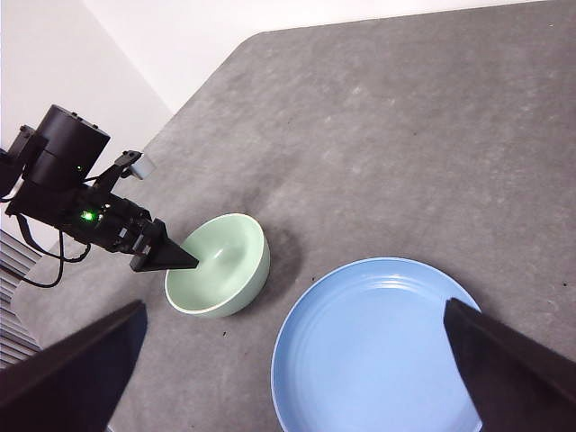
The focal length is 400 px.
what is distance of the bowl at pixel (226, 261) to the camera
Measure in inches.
about 21.1 inches
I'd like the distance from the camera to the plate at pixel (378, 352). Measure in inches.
about 14.8 inches
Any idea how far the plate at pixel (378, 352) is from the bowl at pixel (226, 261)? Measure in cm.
about 24.1 centimeters
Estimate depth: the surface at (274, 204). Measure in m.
about 0.573 meters
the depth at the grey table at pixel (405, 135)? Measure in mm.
about 544 millimeters
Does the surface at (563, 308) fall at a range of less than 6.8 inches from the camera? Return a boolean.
false
